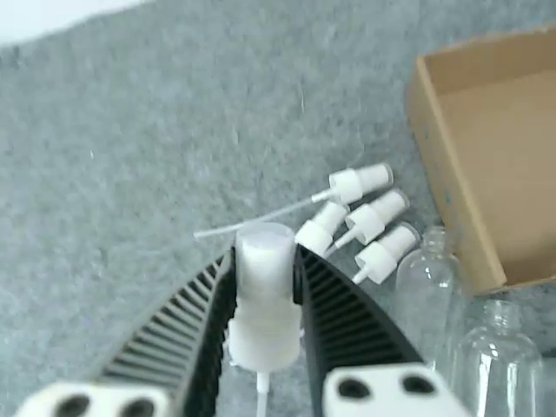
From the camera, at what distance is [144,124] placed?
0.365 metres

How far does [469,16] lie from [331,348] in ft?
1.259

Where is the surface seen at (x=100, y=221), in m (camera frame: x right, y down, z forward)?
(-0.154, 0.009, 0.342)

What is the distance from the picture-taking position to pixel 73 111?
38.6 centimetres

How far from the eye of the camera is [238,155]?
0.340 m

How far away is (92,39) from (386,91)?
0.305 metres

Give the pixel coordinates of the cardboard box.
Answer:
[486,173]

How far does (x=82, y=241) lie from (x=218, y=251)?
124 millimetres

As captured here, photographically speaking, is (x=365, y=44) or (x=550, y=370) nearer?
(x=550, y=370)

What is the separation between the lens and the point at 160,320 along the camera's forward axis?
0.096 metres

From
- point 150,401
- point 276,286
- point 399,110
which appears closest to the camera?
point 150,401

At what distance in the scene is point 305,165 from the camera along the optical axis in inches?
12.96

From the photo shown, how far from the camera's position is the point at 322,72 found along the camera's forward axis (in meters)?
0.359

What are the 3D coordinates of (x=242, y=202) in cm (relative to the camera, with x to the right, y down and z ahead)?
(-2.9, -0.8, 32.4)

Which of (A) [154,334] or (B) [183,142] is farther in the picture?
(B) [183,142]

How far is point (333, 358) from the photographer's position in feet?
0.279

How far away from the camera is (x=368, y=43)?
364 millimetres

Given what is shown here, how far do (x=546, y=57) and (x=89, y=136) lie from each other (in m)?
0.397
